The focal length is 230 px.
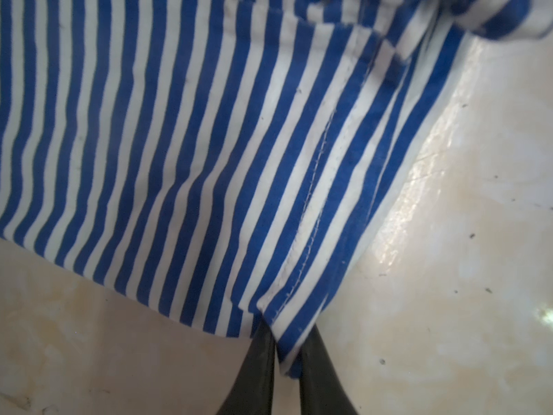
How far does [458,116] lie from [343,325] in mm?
84

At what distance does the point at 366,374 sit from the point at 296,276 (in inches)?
2.06

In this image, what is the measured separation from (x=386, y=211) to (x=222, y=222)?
62 millimetres

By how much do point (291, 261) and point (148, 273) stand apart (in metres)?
0.062

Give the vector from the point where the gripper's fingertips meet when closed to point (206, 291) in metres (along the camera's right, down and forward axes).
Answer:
(-0.032, -0.015, 0.004)

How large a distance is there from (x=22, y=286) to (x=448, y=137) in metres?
0.192

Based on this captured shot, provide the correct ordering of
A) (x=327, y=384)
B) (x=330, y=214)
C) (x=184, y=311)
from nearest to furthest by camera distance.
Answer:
(x=327, y=384)
(x=330, y=214)
(x=184, y=311)

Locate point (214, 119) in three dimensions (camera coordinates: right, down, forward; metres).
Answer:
(-0.022, -0.030, 0.084)

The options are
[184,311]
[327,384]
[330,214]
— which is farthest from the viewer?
[184,311]

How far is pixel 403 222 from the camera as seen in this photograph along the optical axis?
0.084 meters

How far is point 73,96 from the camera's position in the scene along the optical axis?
91mm

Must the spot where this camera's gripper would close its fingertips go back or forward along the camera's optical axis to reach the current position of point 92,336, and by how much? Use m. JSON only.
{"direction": "forward", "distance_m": 0.020}

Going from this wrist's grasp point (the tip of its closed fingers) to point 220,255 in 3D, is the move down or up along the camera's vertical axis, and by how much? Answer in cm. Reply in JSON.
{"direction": "up", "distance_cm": 3.0}

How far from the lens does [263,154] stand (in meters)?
0.083

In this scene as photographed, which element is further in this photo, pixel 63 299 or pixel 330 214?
pixel 63 299

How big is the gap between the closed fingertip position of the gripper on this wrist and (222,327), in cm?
2.7

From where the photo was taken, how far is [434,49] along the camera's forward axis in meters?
0.069

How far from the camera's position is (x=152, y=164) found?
9.2cm

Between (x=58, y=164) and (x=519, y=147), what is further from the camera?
(x=58, y=164)

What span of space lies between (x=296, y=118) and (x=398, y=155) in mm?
37

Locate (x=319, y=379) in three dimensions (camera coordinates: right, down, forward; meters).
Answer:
(0.012, 0.043, 0.063)

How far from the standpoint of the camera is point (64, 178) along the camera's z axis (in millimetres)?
98

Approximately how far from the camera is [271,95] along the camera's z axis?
0.258 ft

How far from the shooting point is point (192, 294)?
10.1cm

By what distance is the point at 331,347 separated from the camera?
0.098m

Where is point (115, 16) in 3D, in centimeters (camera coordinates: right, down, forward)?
(-5.7, -6.3, 8.2)
